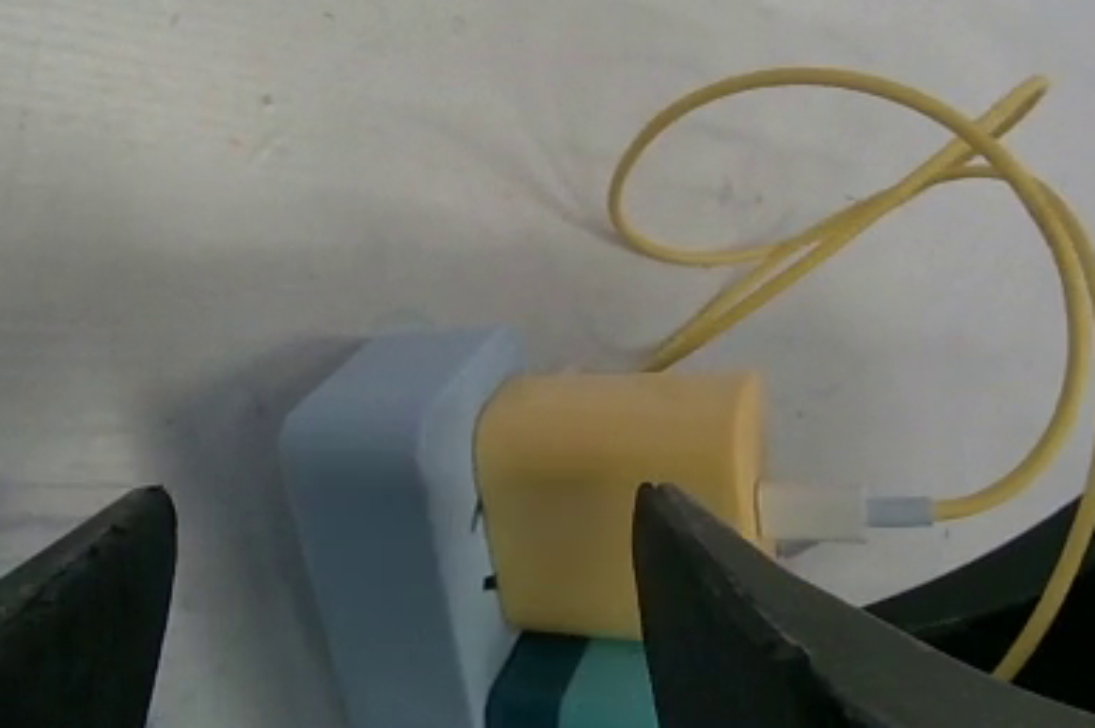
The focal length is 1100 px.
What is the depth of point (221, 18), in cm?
19.1
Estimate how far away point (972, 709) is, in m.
0.07
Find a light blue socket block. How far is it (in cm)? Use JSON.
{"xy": [376, 452], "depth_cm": 17.3}
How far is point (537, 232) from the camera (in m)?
0.25
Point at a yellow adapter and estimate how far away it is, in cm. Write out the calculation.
Location: (565, 441)
Opposite edges: (618, 376), (618, 636)
Apparent size = 636 − 376 = 260 px
Physical size ≈ 4.3 cm
Distance from the camera = focal length × physical size / apparent size = 1100 × 4.3 / 260 = 18.2 cm
